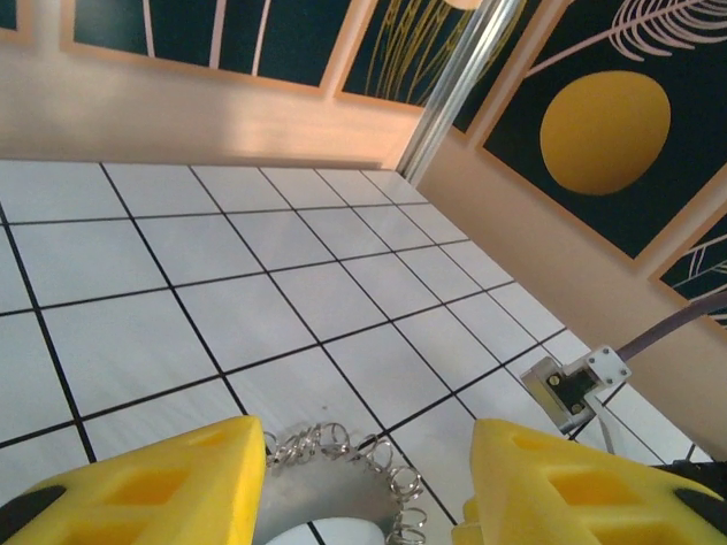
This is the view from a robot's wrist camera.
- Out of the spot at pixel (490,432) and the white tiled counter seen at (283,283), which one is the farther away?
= white tiled counter seen at (283,283)
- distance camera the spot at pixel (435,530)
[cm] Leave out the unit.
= 32.8
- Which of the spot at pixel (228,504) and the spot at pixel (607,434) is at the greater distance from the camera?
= spot at pixel (607,434)
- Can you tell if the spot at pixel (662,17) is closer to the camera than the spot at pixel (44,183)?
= Nope.
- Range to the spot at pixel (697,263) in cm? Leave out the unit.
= 60.9
